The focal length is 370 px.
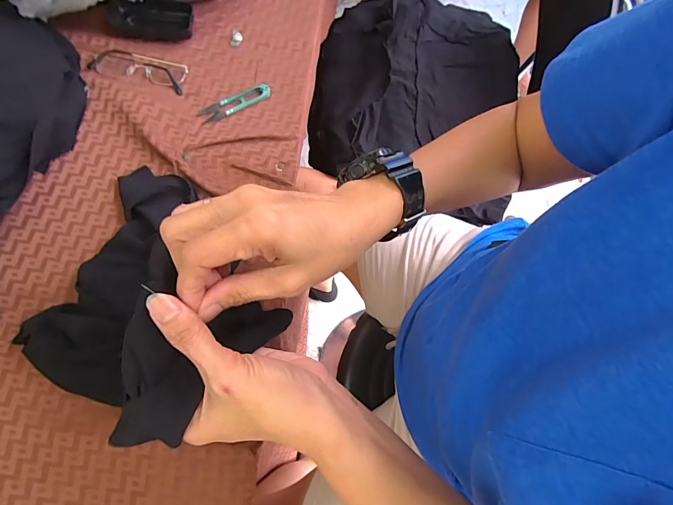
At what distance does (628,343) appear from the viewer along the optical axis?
19.0 cm

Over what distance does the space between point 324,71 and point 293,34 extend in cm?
13.7

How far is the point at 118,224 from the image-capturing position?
17.47 inches

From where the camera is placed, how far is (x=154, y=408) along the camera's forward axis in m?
0.227

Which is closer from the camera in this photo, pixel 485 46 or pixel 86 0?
pixel 86 0

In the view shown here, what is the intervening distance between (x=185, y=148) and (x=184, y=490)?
1.262ft

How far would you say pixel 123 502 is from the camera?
0.347 m

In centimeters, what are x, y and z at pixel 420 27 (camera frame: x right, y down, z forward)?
(14.7, -39.7, 65.3)

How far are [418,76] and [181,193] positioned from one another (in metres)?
0.438

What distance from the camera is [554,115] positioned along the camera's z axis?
277mm

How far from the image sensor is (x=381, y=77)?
643mm

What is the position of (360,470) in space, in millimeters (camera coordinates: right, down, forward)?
(15, 132, 224)

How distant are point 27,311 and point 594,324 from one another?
1.736ft

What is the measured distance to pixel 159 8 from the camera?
525mm

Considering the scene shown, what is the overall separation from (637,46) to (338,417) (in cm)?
28.7

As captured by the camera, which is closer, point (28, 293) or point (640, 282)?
point (640, 282)

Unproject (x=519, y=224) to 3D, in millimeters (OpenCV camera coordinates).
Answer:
(255, -40, 517)

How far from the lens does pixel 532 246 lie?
26.8cm

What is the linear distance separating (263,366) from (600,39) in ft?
1.019

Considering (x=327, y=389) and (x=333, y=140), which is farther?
(x=333, y=140)

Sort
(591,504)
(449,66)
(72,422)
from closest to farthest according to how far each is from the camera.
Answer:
(591,504) → (72,422) → (449,66)

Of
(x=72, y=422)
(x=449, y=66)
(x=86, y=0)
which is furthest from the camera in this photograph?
(x=449, y=66)

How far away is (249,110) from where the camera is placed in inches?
19.76
